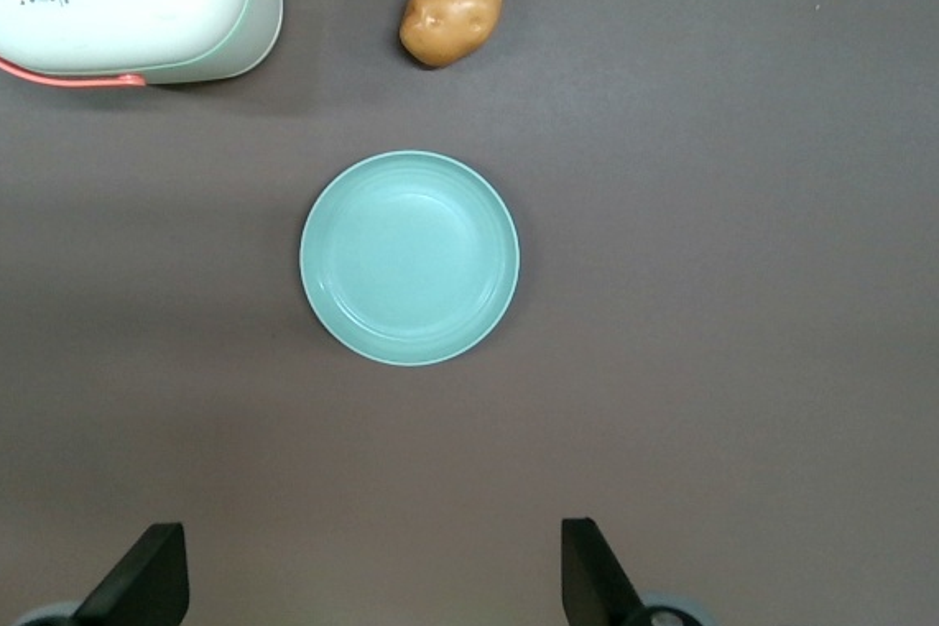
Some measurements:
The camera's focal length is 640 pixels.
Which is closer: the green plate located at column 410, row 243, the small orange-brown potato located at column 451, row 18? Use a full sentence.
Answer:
Between the green plate located at column 410, row 243 and the small orange-brown potato located at column 451, row 18, the lens is nearest to the small orange-brown potato.
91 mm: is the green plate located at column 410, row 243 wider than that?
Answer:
yes
